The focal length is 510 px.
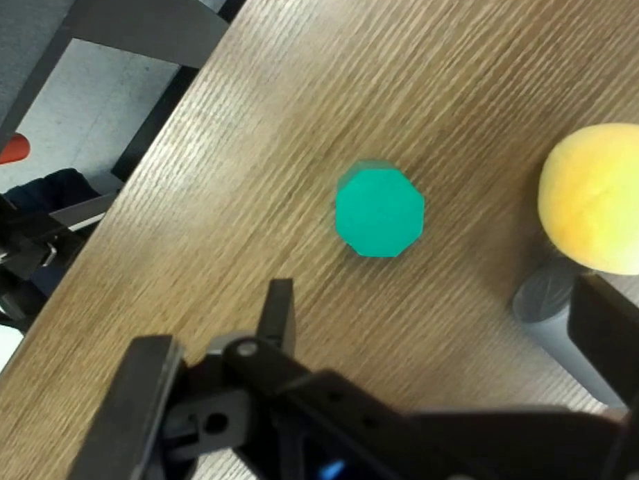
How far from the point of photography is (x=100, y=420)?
93mm

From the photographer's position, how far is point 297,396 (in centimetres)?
9.1

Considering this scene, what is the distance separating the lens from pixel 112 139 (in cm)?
93.1

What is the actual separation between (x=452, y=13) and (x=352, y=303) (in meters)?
0.149

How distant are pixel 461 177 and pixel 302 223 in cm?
8.3

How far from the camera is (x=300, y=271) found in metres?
0.266

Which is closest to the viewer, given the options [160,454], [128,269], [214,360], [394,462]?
[394,462]

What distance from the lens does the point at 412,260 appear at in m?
0.261

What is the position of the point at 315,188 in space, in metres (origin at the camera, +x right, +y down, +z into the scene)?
(-0.002, -0.026, 0.255)

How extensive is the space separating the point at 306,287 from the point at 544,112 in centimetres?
14.6

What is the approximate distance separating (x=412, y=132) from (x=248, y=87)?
0.081 metres

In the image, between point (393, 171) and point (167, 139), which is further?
point (167, 139)

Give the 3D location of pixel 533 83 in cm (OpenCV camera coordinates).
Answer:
(10.1, -7.4, 23.7)

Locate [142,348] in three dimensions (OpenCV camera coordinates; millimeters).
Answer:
(-38, 23, 112)

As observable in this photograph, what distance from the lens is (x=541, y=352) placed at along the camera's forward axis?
27.0 cm

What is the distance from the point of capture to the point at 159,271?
0.884 ft

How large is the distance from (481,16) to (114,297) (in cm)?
23.0

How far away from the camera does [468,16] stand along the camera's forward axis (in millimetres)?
231

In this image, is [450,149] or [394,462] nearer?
[394,462]

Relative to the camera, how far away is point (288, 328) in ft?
0.441

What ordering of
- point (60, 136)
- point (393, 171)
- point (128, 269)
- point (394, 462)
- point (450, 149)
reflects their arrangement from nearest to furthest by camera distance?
point (394, 462)
point (393, 171)
point (450, 149)
point (128, 269)
point (60, 136)

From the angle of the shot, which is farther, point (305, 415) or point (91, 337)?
point (91, 337)

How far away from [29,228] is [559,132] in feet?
0.974
